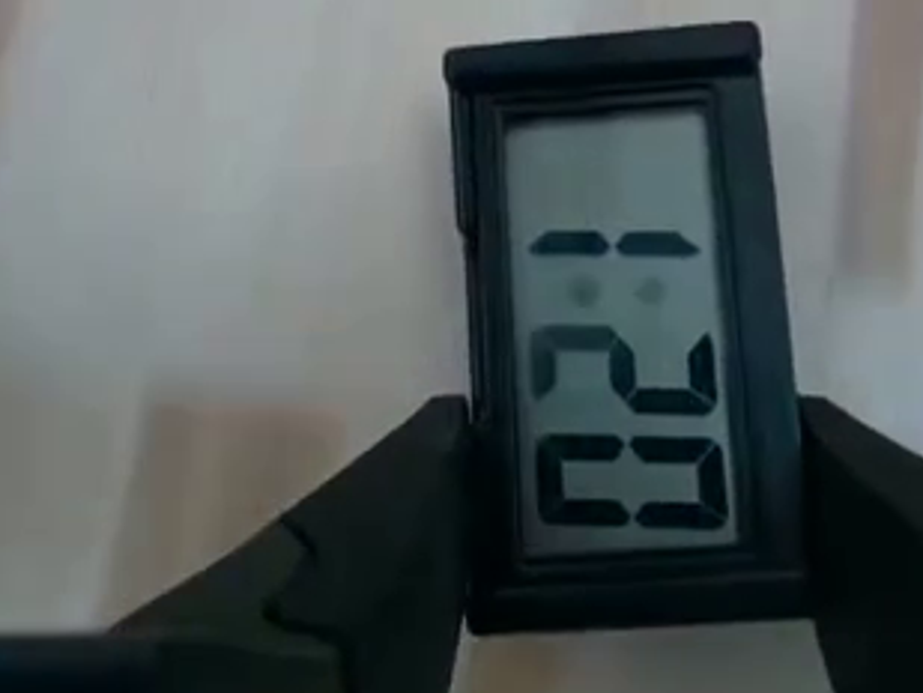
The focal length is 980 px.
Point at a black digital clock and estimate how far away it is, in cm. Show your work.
Location: (634, 482)
Edge pixels: (610, 36), (637, 623)
Size in pixels = √((637 - 610)² + (623 - 36)²) = 588 px
Actual size ≈ 5.8 cm
Depth = focal length × actual size / size in pixels = 980 × 5.8 / 588 = 9.7 cm
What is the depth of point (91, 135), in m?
0.116
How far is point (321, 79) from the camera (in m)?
0.115
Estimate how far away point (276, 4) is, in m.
0.117
